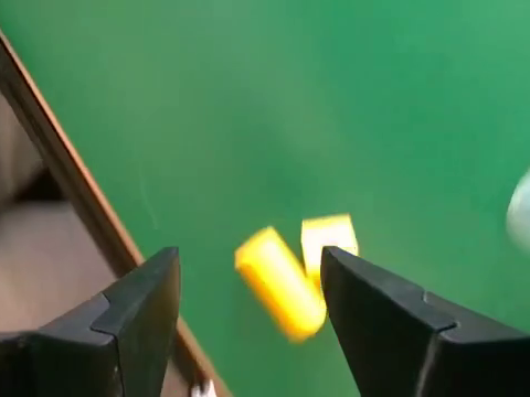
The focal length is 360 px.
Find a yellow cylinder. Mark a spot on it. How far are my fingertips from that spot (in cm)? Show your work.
Where the fingertips would meet: at (256, 262), depth ≈ 10.9 cm
Yellow cylinder: at (269, 268), depth ≈ 23.0 cm
Ahead = object depth - fingertip depth = 23.0 - 10.9 = 12.1 cm
Right of the fingertips ≈ 2.0 cm
Down from the fingertips ≈ 2.4 cm
Distance = √(ahead² + right² + down²) = √(12.1² + 2.0² + 2.4²) = 12.5 cm
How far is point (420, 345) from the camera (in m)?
0.06
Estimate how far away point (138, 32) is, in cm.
24.4
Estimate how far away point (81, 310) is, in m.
0.07
